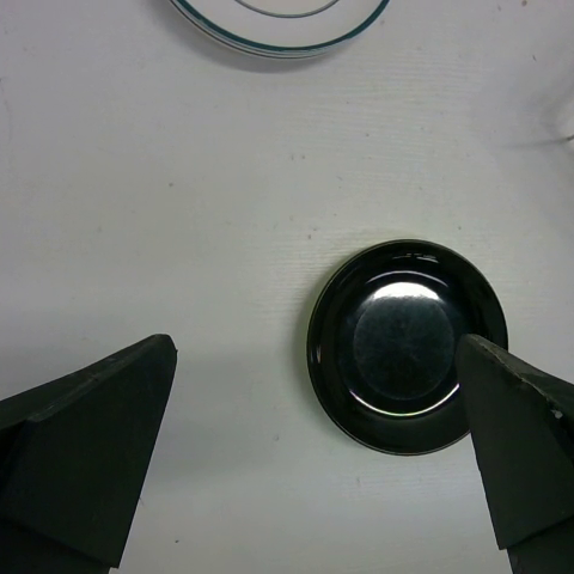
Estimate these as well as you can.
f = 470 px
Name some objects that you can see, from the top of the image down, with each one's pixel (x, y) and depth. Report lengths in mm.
1. white plate: [209, 32], 303 mm
2. black bowl: [384, 334], 328 mm

